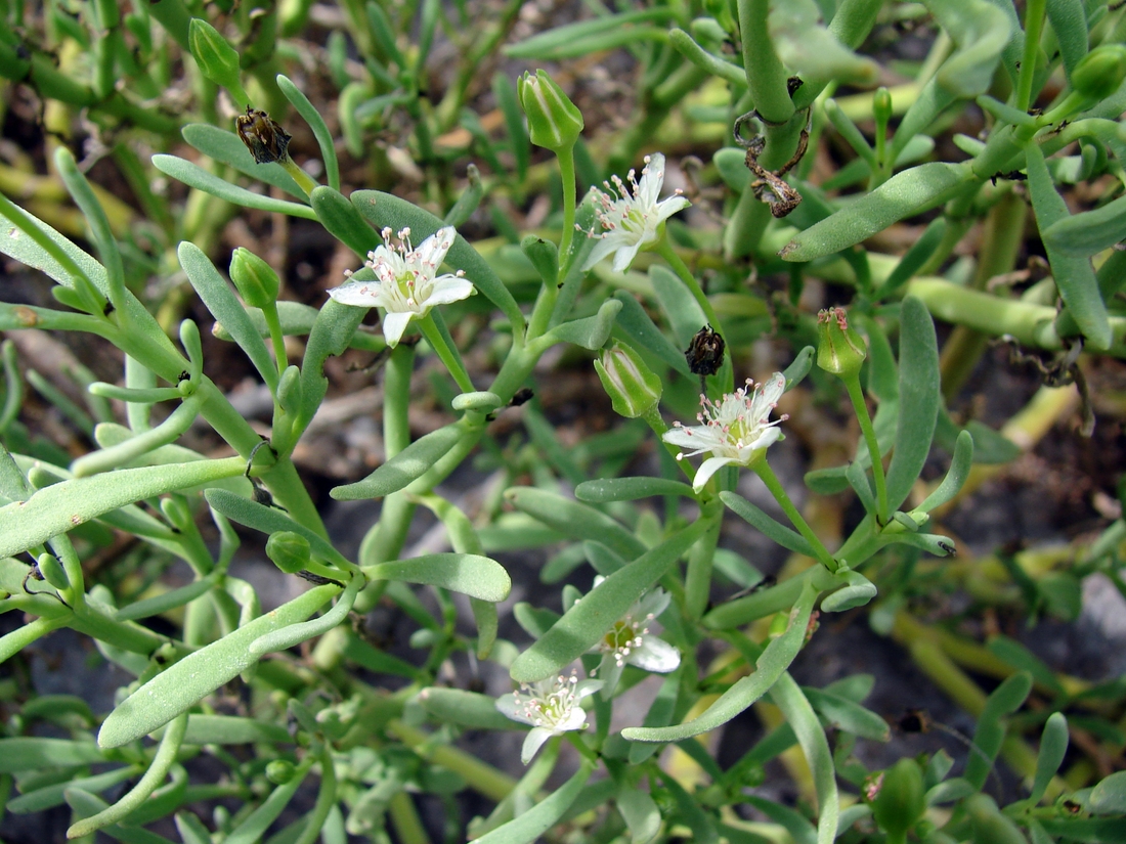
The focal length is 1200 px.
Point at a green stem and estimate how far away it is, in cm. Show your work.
Pixel: (869, 442)
Endpoints: (853, 373), (886, 521)
Apparent size = sqrt((886 - 853)^2 + (521 - 373)^2) = 152 px
Actual size: about 1.2 cm
Distance = focal length * actual size / apparent size = 1200 * 1.2 / 152 = 9.5 cm
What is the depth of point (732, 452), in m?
0.099
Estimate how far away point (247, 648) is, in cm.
9.5
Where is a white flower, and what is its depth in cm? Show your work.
Pixel: (405, 281)
Endpoints: (345, 304), (452, 245)
Apparent size = sqrt((452 - 345)^2 + (304 - 245)^2) = 122 px
Actual size: about 1.0 cm
Distance = focal length * actual size / apparent size = 1200 * 1.0 / 122 = 9.8 cm
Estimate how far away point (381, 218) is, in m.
0.100
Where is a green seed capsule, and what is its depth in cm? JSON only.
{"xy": [549, 112], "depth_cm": 9.6}
